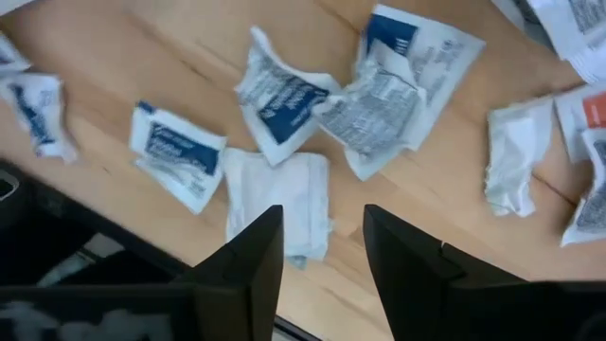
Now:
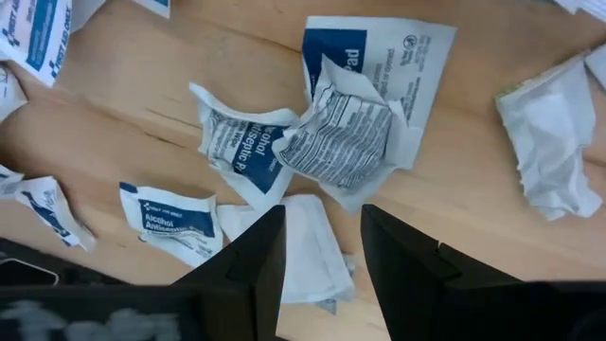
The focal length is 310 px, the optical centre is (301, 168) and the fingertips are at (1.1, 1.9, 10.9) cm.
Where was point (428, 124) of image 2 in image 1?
[440, 115]
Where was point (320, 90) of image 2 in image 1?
[366, 66]
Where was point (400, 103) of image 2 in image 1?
[425, 92]
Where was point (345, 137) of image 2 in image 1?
[380, 109]
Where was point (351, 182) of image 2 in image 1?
[372, 151]
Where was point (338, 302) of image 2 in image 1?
[308, 259]
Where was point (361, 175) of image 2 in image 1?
[380, 146]
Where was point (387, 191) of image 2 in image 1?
[387, 168]
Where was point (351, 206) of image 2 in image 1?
[363, 174]
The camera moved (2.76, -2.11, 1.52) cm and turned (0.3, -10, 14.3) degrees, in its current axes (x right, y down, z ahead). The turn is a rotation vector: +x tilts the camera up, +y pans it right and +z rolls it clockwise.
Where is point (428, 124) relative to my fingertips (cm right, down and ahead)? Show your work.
Same point in image 1: (440, 115)
Lens distortion: small
Without the rotation = (440, 115) rotated by (-0.3, 10, -14.3) degrees = (491, 69)
Shift in x = 491 - 428 = 63 px
Pixels from centre = 491 - 301 = 190 px
Depth = (focal length · move right - pixels from centre · move ahead) / shift = (310 · 2.76 - 190 · 1.52) / 63 = (855.6 - 288.8) / 63 = 566.8 / 63 = 9.0 cm
Right of the camera = (x - centre x) · depth / focal length = (428 - 301) · 9.0 / 310 = 3.7 cm
Down from the camera = (y - centre y) · depth / focal length = (124 - 168) · 9.0 / 310 = -1.3 cm
From the fingertips = (right, down, depth) - fingertips = (3.7, -1.3, 9.0) - (1.1, 1.9, 10.9) = (2.6, -3.2, -1.9) cm
Would closing now pinch that exact spot? no
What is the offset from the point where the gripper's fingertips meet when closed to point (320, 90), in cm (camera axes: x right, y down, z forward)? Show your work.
Same point in image 1: (366, 66)
Lens distortion: small
Without the rotation = (366, 66) rotated by (-0.3, 10, -14.3) degrees = (395, 43)
Shift in x = 395 - 320 = 75 px
Pixels from centre = 395 - 301 = 94 px
Depth = (focal length · move right - pixels from centre · move ahead) / shift = (310 · 2.76 - 94 · 1.52) / 75 = (855.6 - 142.88) / 75 = 712.72 / 75 = 9.5 cm
Right of the camera = (x - centre x) · depth / focal length = (320 - 301) · 9.5 / 310 = 0.6 cm
Down from the camera = (y - centre y) · depth / focal length = (90 - 168) · 9.5 / 310 = -2.4 cm
From the fingertips = (right, down, depth) - fingertips = (0.6, -2.4, 9.5) - (1.1, 1.9, 10.9) = (-0.5, -4.3, -1.4) cm
Would closing now pinch that exact spot? no
